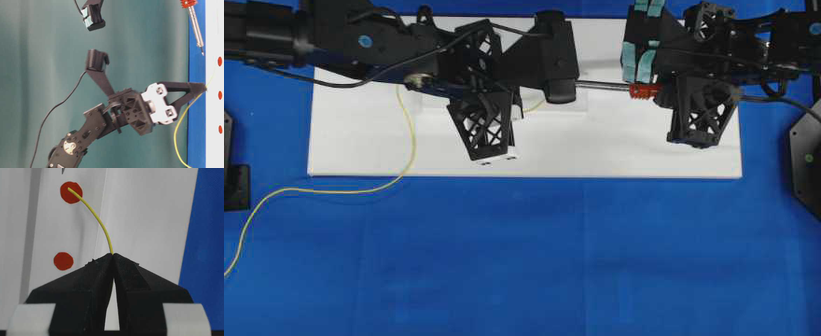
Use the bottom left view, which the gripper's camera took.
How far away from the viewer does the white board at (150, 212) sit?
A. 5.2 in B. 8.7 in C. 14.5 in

B

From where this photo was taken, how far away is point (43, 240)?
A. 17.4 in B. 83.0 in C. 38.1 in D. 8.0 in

D

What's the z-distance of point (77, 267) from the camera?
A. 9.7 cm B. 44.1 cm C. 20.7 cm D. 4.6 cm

C

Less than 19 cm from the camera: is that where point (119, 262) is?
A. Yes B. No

A

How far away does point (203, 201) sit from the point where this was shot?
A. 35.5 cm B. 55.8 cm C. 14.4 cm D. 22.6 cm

D

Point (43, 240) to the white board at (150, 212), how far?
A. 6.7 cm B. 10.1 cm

B

